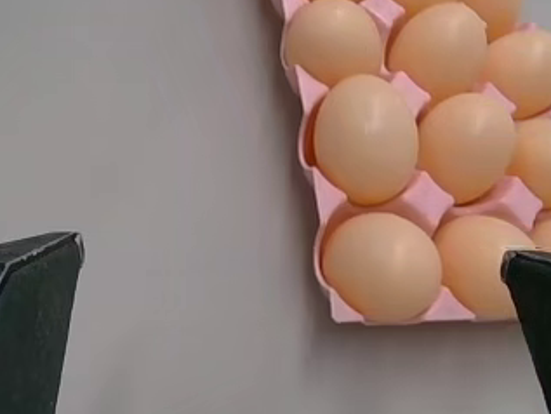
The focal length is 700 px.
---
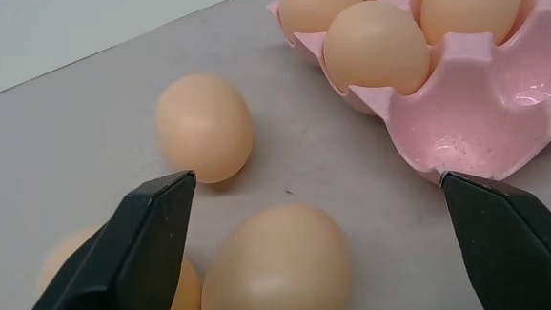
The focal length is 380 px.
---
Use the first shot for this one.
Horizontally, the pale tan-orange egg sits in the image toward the right.
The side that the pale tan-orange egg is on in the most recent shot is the right.
